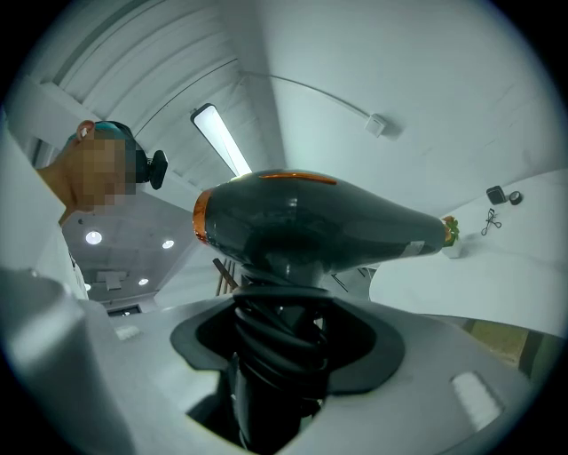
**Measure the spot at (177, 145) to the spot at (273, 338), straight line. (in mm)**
About 1532 millimeters

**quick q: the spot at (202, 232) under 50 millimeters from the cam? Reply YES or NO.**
NO

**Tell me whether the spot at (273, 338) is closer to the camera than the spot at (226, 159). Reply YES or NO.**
YES

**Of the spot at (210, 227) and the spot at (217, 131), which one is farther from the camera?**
The spot at (217, 131)

